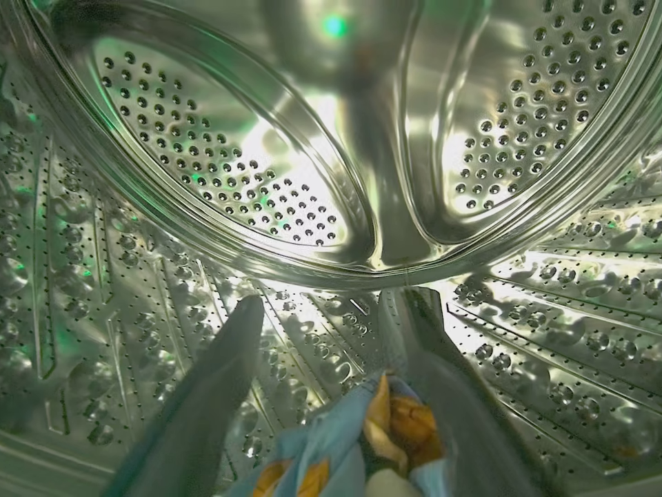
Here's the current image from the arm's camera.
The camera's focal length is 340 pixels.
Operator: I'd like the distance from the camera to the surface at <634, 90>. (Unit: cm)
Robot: approximately 25.1 cm
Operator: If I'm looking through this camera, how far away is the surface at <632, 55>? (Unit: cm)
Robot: approximately 24.1 cm
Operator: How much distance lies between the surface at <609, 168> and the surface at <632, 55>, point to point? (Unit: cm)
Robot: approximately 8.9 cm
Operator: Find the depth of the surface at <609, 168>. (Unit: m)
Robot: approximately 0.277 m
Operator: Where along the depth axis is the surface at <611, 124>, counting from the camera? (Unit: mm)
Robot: approximately 267 mm
